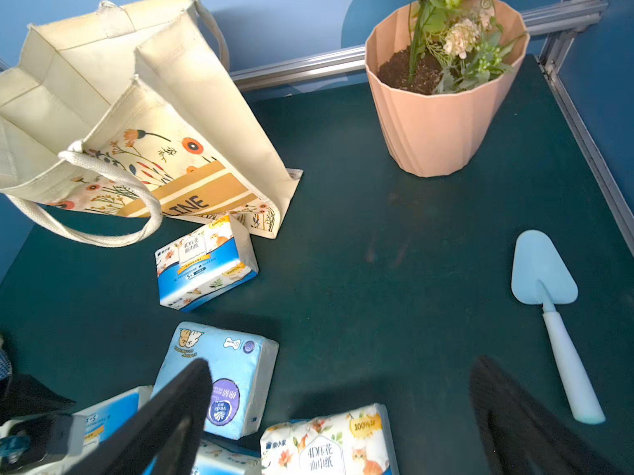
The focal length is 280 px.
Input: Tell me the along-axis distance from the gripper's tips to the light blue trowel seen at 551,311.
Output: approximately 0.197 m
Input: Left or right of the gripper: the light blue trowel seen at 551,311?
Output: right
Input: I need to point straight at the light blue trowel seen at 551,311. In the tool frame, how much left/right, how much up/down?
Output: right: 0.265 m / down: 0.159 m
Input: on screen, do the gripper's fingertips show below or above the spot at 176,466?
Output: above
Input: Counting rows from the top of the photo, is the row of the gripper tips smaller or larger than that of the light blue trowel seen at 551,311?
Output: larger
